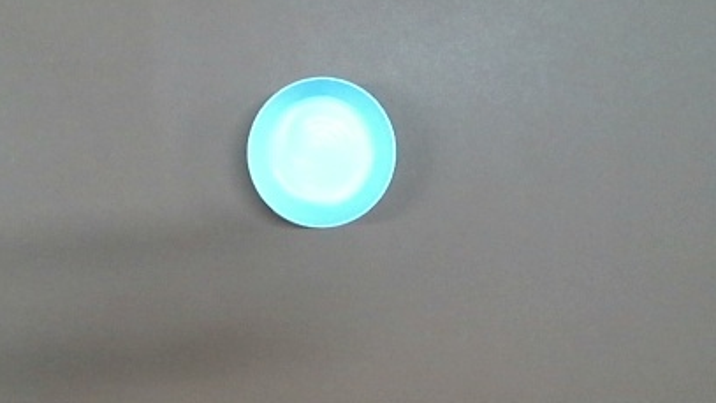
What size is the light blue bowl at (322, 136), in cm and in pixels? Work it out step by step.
True span ≈ 12.3 cm
Opposite edges: (321, 78), (321, 227)
Apparent span = 227 - 78 = 149 px
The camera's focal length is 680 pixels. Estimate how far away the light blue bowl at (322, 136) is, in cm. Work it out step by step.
Depth = focal length * true span / apparent span = 680 * 12.3 / 149 = 56.1 cm
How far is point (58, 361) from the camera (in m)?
0.638
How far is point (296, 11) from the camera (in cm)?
56.5
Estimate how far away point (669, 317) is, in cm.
61.1
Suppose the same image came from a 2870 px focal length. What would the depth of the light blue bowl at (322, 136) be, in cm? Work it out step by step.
Depth = focal length * true span / apparent span = 2870 * 12.3 / 149 = 236.9 cm
